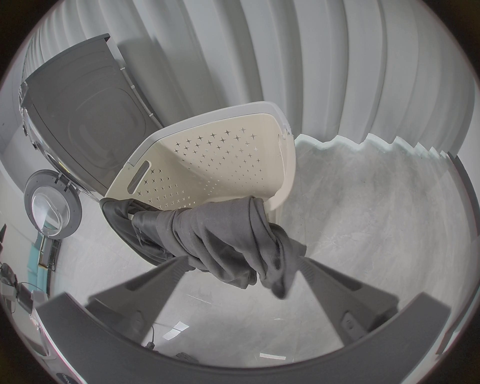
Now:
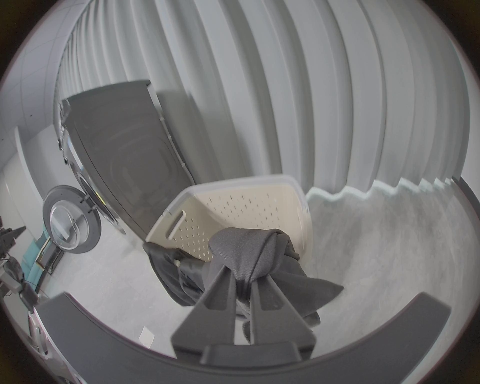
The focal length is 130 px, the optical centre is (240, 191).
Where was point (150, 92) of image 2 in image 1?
[109, 46]
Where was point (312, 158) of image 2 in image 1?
[299, 99]
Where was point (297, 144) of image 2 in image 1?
[282, 80]
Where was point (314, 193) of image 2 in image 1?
[302, 140]
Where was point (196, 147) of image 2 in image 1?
[165, 94]
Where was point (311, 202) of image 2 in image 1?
[298, 148]
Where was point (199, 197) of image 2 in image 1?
[165, 143]
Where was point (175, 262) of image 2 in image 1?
[129, 216]
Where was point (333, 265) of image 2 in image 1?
[322, 216]
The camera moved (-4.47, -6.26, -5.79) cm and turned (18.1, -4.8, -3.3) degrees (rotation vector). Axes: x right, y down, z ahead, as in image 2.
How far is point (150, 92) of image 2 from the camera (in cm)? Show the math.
Match in image 1: (109, 46)
Lens distortion: too large to triangulate
Depth ≈ 44.5 cm
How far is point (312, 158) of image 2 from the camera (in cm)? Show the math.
Match in image 1: (299, 99)
Lens distortion: too large to triangulate
Depth ≈ 61.5 cm
